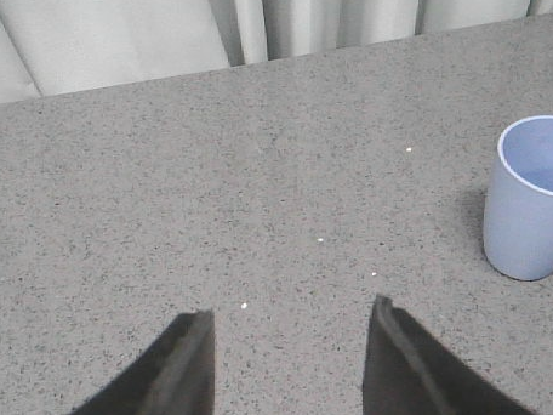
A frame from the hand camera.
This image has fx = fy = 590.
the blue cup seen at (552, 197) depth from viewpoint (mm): 357
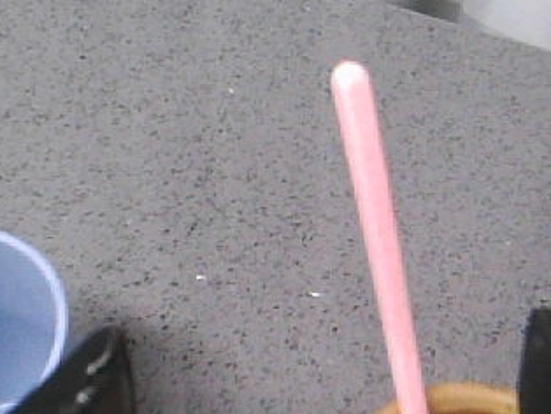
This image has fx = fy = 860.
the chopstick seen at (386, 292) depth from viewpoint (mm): 204
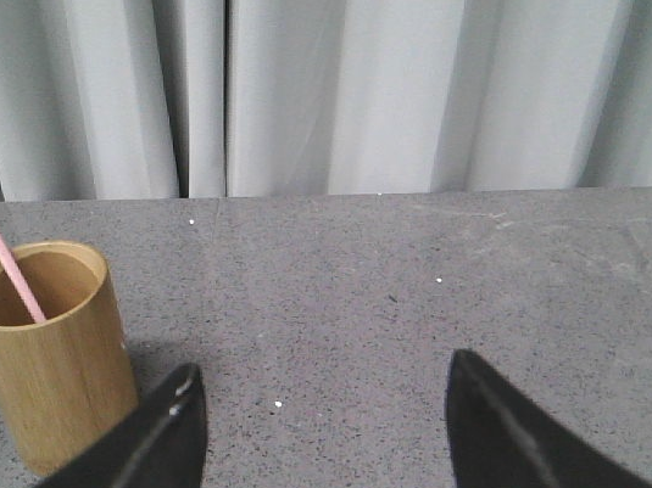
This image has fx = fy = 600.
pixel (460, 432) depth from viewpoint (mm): 106
